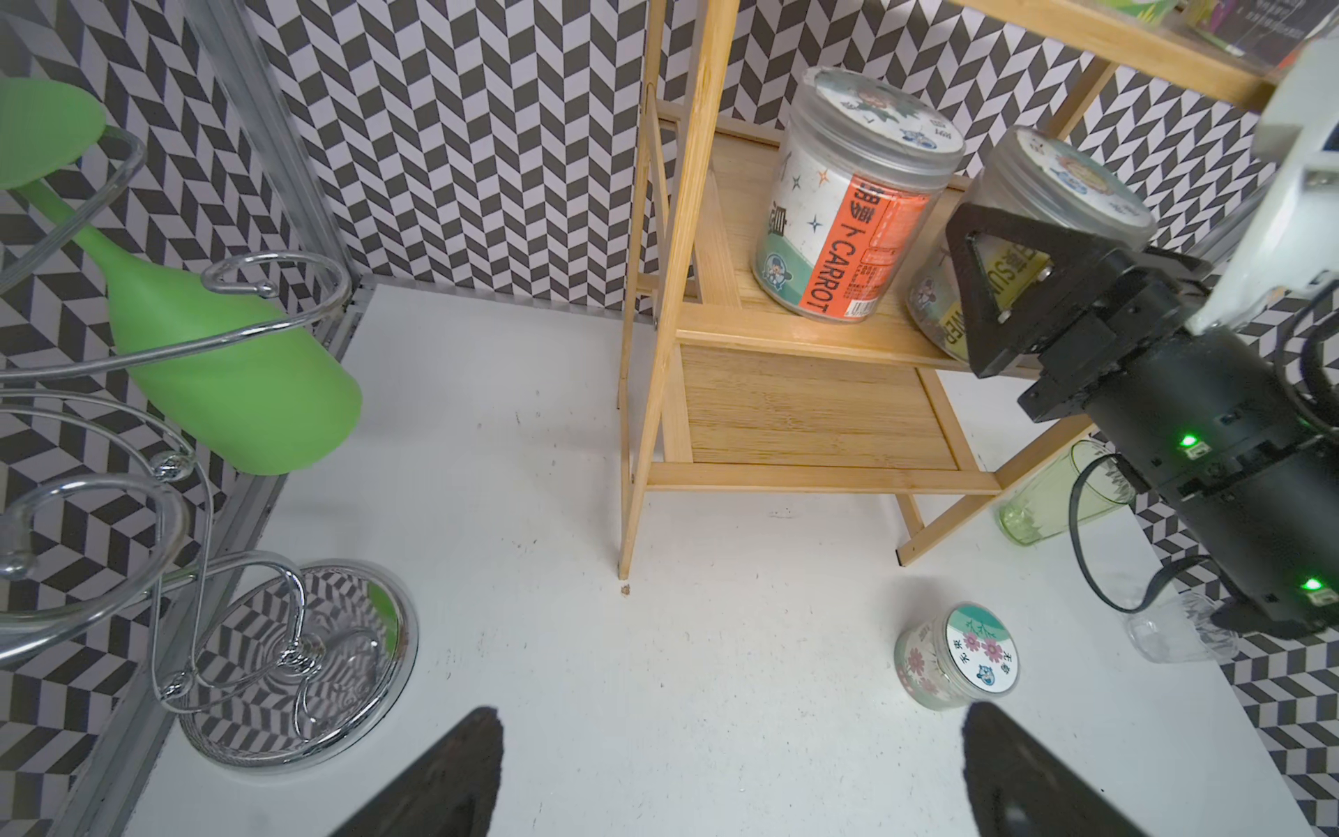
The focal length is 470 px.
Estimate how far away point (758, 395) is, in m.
0.413
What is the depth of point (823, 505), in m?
0.580
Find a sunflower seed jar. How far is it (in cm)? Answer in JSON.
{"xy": [1065, 182], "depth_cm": 22.7}
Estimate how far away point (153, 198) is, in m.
0.376
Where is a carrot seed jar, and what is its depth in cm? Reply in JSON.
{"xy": [841, 217], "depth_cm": 21.9}
